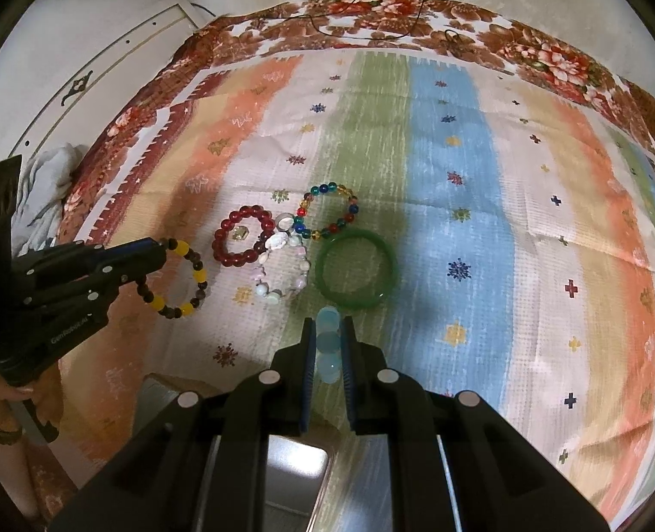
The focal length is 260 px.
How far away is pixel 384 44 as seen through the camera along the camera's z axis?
42.8 cm

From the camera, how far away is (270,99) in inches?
14.71

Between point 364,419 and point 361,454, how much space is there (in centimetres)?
14.9

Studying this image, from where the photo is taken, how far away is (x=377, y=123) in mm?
313

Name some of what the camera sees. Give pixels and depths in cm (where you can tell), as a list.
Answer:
- shiny metal tray [293, 470]: 11.6 cm
- pale blue bead bracelet [329, 344]

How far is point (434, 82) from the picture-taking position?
346mm

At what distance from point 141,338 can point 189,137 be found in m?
0.333

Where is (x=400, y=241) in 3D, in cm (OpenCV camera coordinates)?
(6.8, -2.3, 24.0)

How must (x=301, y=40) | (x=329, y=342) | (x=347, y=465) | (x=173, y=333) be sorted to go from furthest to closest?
(x=301, y=40)
(x=173, y=333)
(x=347, y=465)
(x=329, y=342)

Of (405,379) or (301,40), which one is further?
(301,40)

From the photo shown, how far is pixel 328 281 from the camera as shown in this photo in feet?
0.770

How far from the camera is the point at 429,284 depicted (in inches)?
8.65

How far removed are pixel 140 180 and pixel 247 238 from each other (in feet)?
0.923

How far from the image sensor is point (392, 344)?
204 mm

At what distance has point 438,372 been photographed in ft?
0.616

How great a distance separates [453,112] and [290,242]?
0.306 metres

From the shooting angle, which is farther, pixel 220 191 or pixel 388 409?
pixel 220 191

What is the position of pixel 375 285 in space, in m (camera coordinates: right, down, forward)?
(0.042, 0.017, 0.228)
